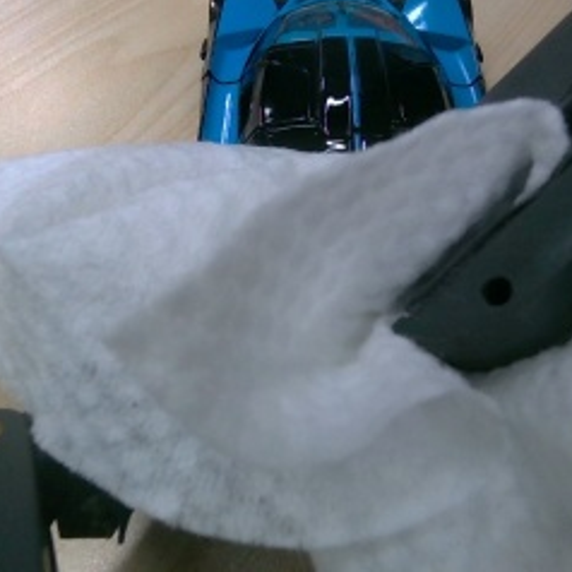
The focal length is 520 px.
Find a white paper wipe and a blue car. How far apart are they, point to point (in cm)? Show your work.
White paper wipe: pixel (162, 332), depth ≈ 5.2 cm
Blue car: pixel (335, 68), depth ≈ 10.2 cm
Difference across the image ≈ 5.1 cm
Depth difference = 10.2 − 5.2 = 5.0 cm
Total distance = √(difference across the image² + depth difference²) = √(5.1² + 5.0²) = 7.1 cm
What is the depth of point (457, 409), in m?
0.056
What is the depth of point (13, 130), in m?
0.141
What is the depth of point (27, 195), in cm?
6.9
